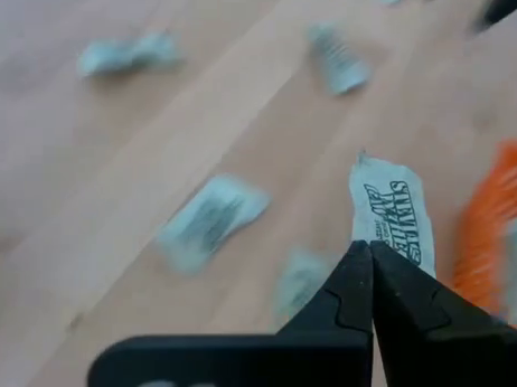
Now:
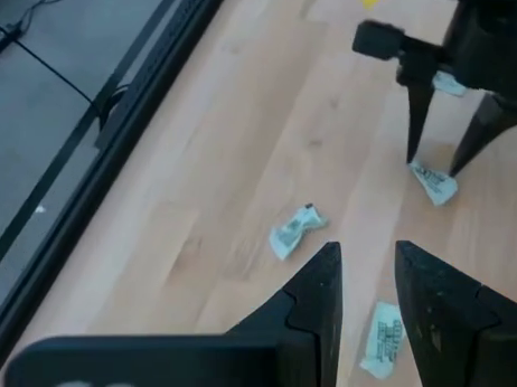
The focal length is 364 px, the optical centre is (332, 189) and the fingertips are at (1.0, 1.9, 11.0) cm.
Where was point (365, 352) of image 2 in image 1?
[166, 228]
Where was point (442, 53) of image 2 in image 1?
out of view
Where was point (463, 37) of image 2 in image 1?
out of view
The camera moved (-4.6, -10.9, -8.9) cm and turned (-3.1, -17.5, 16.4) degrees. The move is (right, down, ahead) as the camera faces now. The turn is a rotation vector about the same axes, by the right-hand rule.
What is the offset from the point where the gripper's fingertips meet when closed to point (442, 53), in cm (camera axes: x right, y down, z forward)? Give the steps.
In image 1: out of view, so can't triangulate
Estimated depth ≈ 25.8 cm
Right of the camera = (x - centre x) * depth / focal length = (442 - 332) * 25.8 / 364 = 7.8 cm
Down from the camera = (y - centre y) * depth / focal length = (53 - 189) * 25.8 / 364 = -9.6 cm
Offset = (right, down, depth) - fingertips = (7.8, -9.6, 25.8) - (1.0, 1.9, 11.0) = (6.8, -11.5, 14.8) cm
If I closed now, would that point be between the fingertips? no
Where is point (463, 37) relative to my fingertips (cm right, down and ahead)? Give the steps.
In image 1: out of view, so can't triangulate
Estimated depth ≈ 23.2 cm
Right of the camera ≈ 8.5 cm
Down from the camera ≈ -9.8 cm
Offset = (right, down, depth) - fingertips = (8.5, -9.8, 23.2) - (1.0, 1.9, 11.0) = (7.5, -11.7, 12.2) cm
If I closed now, would that point be between the fingertips? no
